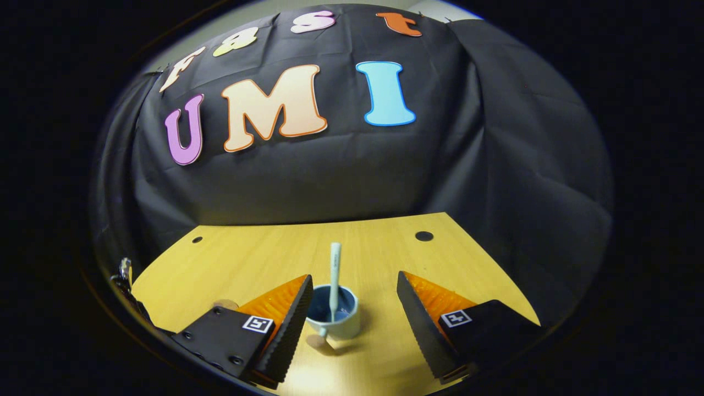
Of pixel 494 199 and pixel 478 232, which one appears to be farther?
pixel 478 232

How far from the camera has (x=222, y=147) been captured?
494mm

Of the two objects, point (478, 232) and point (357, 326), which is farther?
point (478, 232)

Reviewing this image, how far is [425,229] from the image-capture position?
1.676 feet

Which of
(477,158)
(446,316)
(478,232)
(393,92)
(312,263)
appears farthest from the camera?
(478,232)

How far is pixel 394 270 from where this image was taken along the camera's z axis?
35.9cm

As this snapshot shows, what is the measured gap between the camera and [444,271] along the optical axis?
1.065 ft

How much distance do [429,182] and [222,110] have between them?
2.798 feet

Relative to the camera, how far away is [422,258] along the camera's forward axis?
381 millimetres

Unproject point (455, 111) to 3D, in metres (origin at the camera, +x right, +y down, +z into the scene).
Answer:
(0.394, -0.396, 0.508)

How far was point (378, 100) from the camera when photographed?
0.486 m

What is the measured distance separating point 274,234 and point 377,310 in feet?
1.460

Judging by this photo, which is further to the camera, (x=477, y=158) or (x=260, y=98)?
(x=477, y=158)

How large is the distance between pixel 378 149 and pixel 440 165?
0.250 metres

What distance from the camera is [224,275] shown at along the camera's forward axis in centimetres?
33.8

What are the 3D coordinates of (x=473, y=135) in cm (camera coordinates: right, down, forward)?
(49.0, -31.0, 54.4)

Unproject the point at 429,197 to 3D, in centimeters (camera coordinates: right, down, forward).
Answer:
(29.6, -2.2, 63.2)

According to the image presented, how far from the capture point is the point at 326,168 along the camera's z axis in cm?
55.7

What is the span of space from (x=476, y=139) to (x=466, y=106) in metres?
0.160

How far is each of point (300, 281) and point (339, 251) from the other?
0.354 ft

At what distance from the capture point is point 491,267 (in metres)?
0.293

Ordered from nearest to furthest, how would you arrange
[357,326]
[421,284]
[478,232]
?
[421,284] < [357,326] < [478,232]

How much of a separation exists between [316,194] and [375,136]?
0.296 metres
